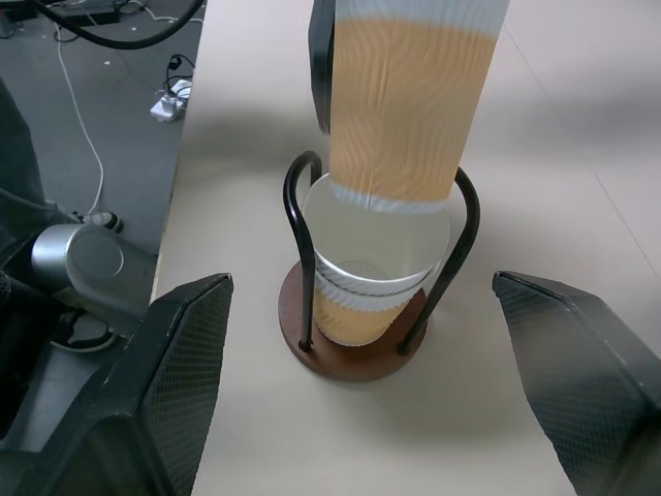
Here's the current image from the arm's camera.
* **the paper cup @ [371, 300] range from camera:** 0.193 metres
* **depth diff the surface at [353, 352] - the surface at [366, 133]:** 0.122 metres
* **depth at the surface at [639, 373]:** 0.061 metres
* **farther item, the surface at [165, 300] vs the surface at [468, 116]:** the surface at [468, 116]
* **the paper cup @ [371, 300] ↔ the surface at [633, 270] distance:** 0.257 metres
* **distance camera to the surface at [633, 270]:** 0.320 metres
